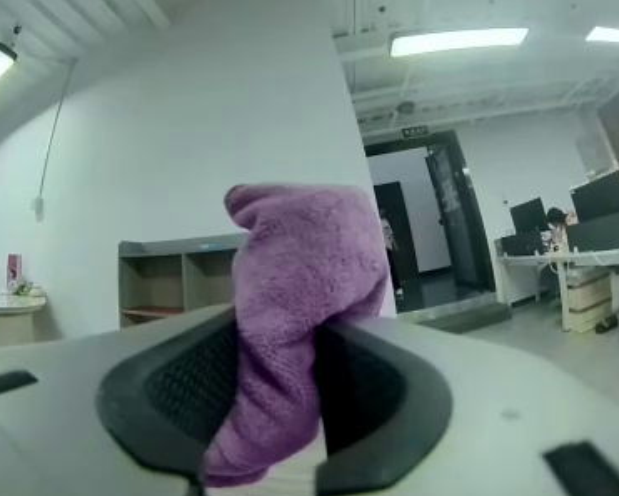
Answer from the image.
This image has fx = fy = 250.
The white wall at (227, 126) sits deeper in the scene than the fluffy purple terry cloth at (301, 276), by 848 mm.
As far as I can tell, the spot at pixel (287, 201) is 98 mm from the camera.
The spot at pixel (327, 62) is at a depth of 894 mm.
The estimated depth of the spot at pixel (251, 251) from the camera is 99 mm.
The depth of the spot at pixel (105, 313) is 989 mm.
The spot at pixel (379, 129) is at a depth of 3043 mm.
From where the picture was taken, the spot at pixel (142, 37) is about 1056 mm away.
A straight line from the spot at pixel (142, 37) to the white wall at (227, 126) would be 1151 mm long.
